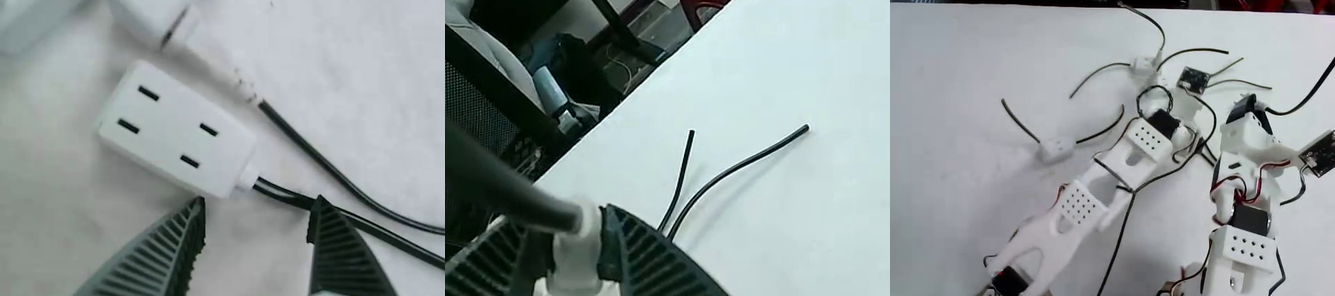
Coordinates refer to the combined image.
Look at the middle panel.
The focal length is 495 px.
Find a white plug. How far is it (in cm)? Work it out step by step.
Position in the image: (575, 258)
Edges: (553, 248), (600, 248)
Size in the image = 600 − 553 = 47 px
True size ≈ 1.2 cm
Depth = focal length × true size / size in the image = 495 × 1.2 / 47 = 12.6 cm
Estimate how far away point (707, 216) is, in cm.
31.4
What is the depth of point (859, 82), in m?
0.307
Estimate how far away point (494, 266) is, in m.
0.104
